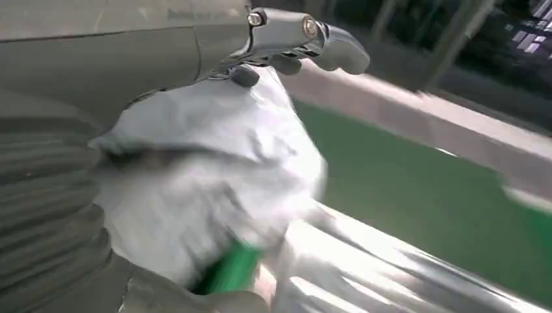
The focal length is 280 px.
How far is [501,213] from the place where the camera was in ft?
1.439

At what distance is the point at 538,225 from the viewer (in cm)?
43.3

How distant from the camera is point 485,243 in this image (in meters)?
0.380

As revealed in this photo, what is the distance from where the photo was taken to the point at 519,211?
45.1 cm

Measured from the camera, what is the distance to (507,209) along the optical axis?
0.450 meters

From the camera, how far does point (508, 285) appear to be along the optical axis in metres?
0.333
